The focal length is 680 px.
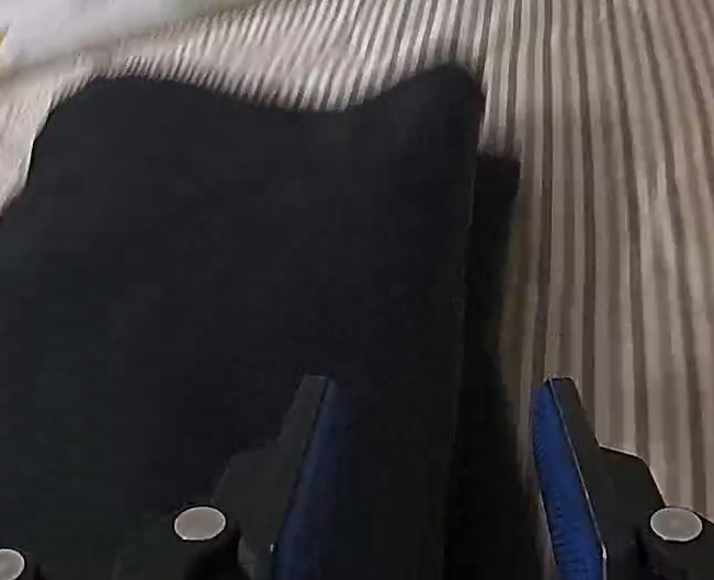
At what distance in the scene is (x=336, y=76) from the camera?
330mm

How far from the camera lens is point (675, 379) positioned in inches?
7.16

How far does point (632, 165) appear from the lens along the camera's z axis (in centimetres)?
23.2

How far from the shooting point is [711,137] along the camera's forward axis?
8.77 inches

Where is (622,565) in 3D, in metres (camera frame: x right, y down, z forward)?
(0.032, 0.035, 0.077)

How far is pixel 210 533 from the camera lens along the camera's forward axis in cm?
8.2

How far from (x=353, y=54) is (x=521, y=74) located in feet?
0.32

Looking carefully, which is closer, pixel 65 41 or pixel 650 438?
pixel 650 438

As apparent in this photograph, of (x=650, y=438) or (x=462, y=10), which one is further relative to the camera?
(x=462, y=10)

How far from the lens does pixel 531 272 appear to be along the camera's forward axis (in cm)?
22.3

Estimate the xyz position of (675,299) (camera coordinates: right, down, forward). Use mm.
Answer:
(98, 4, 196)

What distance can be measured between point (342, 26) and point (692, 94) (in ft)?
0.65

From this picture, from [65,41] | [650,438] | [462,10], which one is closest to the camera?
[650,438]

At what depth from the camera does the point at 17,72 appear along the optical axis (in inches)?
19.42

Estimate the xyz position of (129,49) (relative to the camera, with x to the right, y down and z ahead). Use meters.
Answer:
(-0.166, -0.167, 0.451)

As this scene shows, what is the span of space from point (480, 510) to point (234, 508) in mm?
100

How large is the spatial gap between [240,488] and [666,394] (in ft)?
0.45

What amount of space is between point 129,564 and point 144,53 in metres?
0.43

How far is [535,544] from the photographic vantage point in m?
0.17

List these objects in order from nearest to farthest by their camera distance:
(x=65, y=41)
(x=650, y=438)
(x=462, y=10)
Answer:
(x=650, y=438)
(x=462, y=10)
(x=65, y=41)

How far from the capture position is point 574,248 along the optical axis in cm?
22.1

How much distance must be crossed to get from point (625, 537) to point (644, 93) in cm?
21.5
